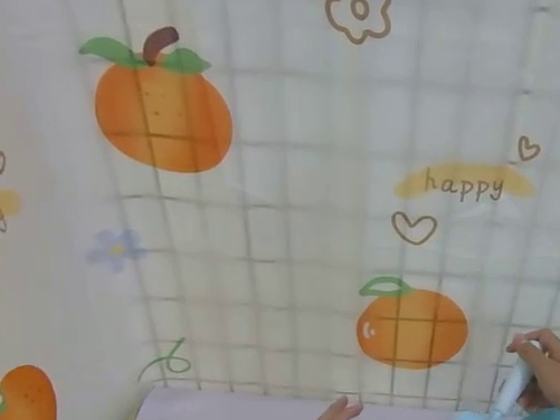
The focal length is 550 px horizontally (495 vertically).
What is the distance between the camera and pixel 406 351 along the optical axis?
2.499 ft

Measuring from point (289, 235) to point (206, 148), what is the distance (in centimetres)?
15.0

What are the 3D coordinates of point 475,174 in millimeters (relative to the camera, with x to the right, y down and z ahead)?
(220, -47, 611)

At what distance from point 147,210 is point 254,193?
14.8 cm

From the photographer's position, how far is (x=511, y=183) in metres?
0.604

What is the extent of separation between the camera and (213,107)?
2.160 ft

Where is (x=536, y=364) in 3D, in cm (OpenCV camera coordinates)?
(25.9, 17.2, 51.0)

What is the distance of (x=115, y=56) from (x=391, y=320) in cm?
47.1

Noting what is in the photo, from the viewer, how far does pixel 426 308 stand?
28.19 inches

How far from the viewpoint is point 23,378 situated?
66.7 centimetres

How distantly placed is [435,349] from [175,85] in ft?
1.629

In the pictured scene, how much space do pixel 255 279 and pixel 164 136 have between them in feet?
0.752

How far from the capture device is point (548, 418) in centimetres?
55.7

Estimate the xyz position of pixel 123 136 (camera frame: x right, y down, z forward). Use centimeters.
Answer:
(-17.2, -9.0, 71.4)

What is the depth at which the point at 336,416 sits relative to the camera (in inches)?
20.29

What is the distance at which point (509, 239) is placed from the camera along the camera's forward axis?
0.638 meters

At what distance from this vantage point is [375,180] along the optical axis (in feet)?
2.124

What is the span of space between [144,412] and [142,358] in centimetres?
9.5
